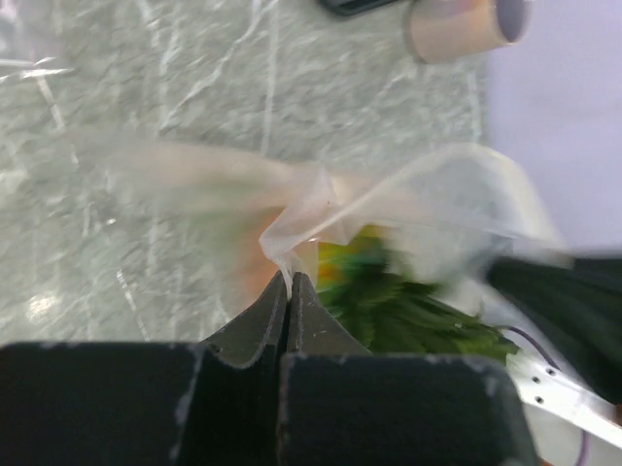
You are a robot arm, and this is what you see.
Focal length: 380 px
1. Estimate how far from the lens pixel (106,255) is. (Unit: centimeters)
32.4
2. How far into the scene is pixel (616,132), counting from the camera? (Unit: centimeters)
54.6
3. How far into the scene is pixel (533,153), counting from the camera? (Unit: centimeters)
64.6
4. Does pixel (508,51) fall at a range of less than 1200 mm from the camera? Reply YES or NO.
YES.
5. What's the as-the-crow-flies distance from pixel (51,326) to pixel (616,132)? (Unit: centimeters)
73.5
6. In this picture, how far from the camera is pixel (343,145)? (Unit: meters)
0.458
